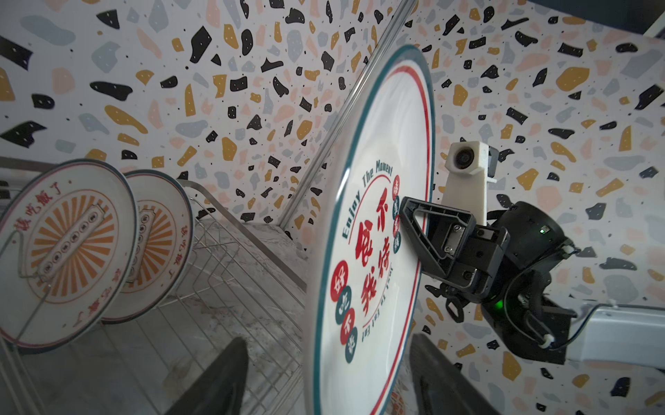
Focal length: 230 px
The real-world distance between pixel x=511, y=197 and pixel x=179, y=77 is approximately 83.9 centimeters.
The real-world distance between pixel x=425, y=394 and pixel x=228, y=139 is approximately 61.9 centimeters.
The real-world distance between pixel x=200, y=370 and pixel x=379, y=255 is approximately 30.8 centimeters.
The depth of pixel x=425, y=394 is 8.0 centimeters.
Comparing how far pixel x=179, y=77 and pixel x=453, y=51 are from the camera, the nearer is pixel x=179, y=77.
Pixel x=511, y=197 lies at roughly 64.6 centimeters from the camera.
